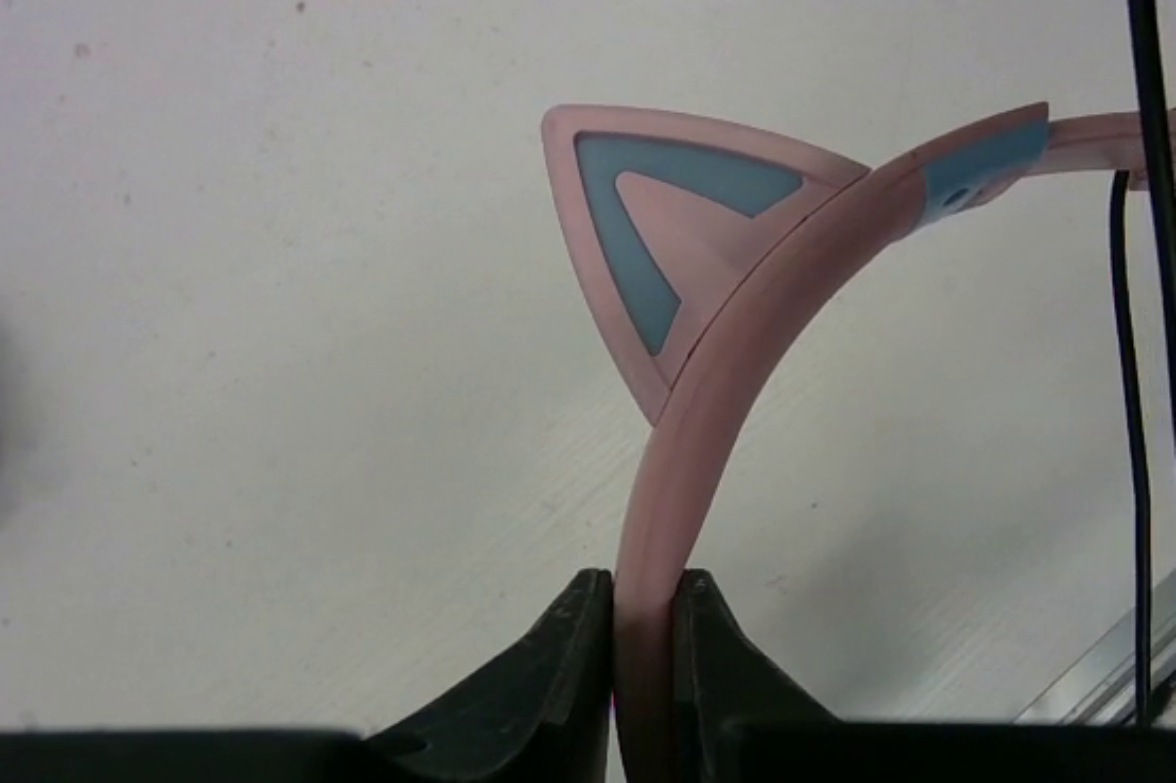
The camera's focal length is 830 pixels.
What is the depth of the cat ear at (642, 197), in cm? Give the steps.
True size ≈ 4.1 cm
Edges: (546, 115), (742, 281)
Size in pixels = sqrt((742 - 546)^2 + (281 - 115)^2) = 257 px
Depth = focal length * true size / size in pixels = 830 * 4.1 / 257 = 13.2 cm
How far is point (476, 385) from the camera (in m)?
0.385
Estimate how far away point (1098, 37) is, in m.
0.424
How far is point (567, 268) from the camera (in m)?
0.395
